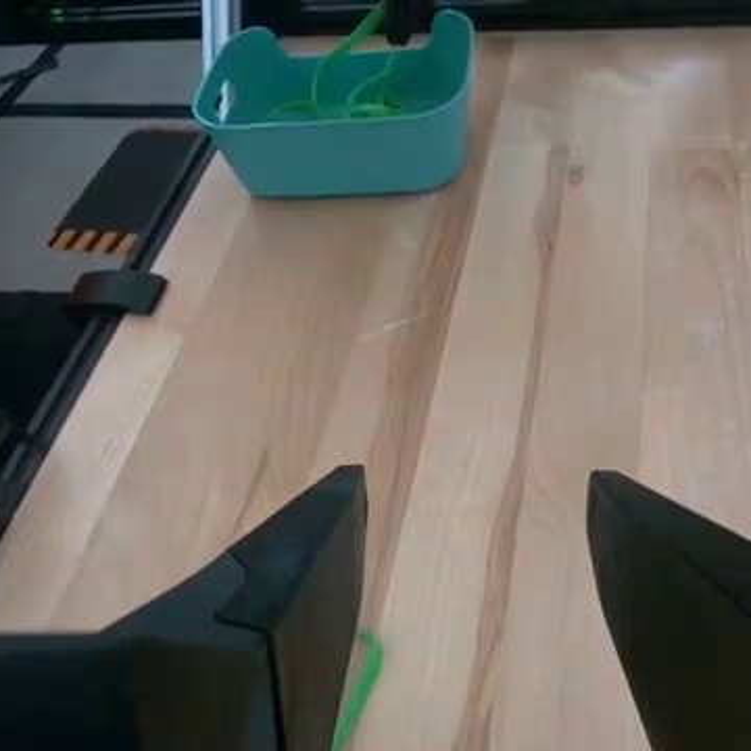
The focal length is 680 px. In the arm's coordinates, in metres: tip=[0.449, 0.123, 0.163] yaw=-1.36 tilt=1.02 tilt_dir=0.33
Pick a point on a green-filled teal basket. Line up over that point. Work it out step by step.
Green-filled teal basket: pixel (334, 126)
Going straight down, the gripper lands at: (533, 705)
Offset right in the image ≈ -0.073 m
Offset up in the image ≈ 0.263 m
Image right, in the arm's axes = (cos(yaw), sin(yaw)) = (cos(-1.36), sin(-1.36)) = (0.209, -0.978)
Image up, in the arm's axes = (-sin(yaw), cos(yaw)) = (0.978, 0.209)
Move = offset right × image right + offset up × image up = -0.073 × (0.209, -0.978) + 0.263 × (0.978, 0.209) = (0.242, 0.126) m
Target = tip + move = (0.449, 0.123) + (0.242, 0.126) = (0.691, 0.249) m
Distance to move = √(0.242² + 0.126²) = 0.273 m
Already lined up (within 0.02 m)? 0.273 ≥ 0.02, so no
